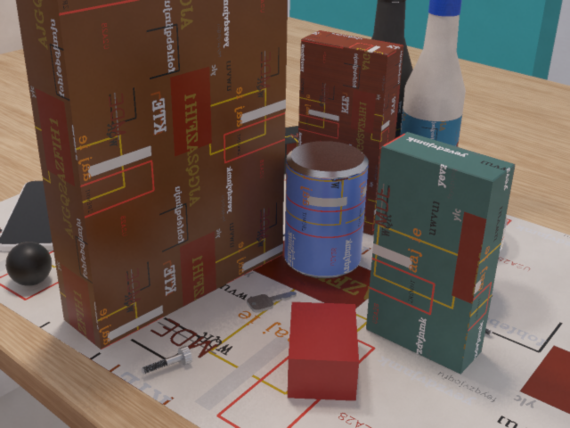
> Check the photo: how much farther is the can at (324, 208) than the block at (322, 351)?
111 mm
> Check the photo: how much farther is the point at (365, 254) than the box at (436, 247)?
185 mm
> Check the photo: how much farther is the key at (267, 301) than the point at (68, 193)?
111 mm
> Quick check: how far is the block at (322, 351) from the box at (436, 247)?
114 mm
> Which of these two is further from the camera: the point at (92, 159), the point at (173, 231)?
the point at (173, 231)
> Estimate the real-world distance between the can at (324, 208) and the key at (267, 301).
96 mm
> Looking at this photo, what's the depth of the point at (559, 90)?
1182 mm
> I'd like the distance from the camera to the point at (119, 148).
556 mm
